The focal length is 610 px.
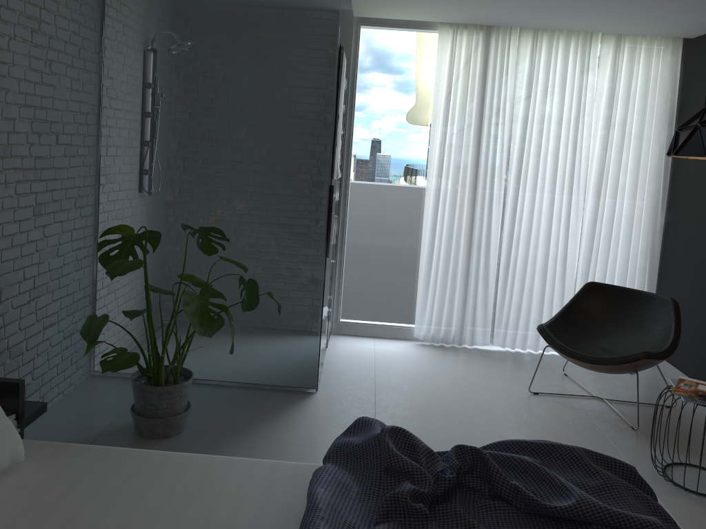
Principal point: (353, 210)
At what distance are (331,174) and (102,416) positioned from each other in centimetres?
181

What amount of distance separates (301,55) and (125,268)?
1.60 metres

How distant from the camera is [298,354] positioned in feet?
12.2

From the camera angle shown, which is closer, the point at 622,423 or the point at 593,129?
the point at 622,423

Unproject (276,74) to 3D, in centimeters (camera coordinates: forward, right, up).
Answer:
(355, -44, 79)

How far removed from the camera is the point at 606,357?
11.7 feet

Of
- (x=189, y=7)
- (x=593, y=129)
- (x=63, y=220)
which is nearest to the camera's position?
(x=63, y=220)

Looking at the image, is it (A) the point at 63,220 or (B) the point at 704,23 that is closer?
(A) the point at 63,220

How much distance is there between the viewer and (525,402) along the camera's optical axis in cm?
380

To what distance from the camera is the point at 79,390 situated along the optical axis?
3510mm

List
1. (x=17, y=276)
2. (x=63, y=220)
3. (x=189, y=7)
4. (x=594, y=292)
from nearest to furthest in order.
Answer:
(x=17, y=276), (x=63, y=220), (x=189, y=7), (x=594, y=292)

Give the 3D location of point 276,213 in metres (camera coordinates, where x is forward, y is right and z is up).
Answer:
(3.63, -0.46, -0.02)

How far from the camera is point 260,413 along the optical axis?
3.38 m

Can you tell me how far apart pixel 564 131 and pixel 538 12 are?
1033 millimetres

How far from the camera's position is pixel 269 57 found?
11.6 feet

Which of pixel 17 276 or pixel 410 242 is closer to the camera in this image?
pixel 17 276

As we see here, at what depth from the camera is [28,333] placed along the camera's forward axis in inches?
119

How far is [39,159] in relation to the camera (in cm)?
300

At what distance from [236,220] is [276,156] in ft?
1.48

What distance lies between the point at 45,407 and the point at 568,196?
374cm

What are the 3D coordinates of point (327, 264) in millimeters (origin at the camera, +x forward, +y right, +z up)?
(3842, -159, -345)

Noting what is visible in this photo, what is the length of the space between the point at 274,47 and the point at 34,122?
4.40 feet

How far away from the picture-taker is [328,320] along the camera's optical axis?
4.54 m
